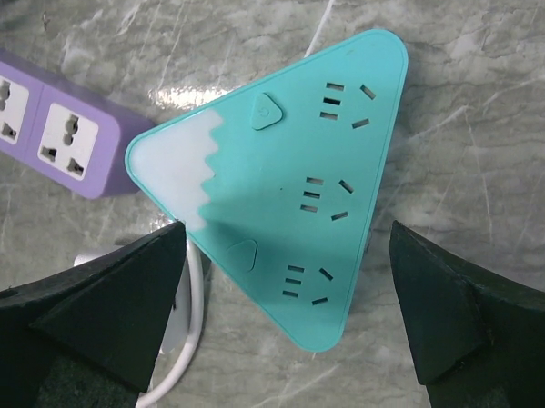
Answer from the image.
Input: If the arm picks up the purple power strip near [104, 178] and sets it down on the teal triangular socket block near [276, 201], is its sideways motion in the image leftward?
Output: no
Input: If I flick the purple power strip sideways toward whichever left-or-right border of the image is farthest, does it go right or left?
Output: right
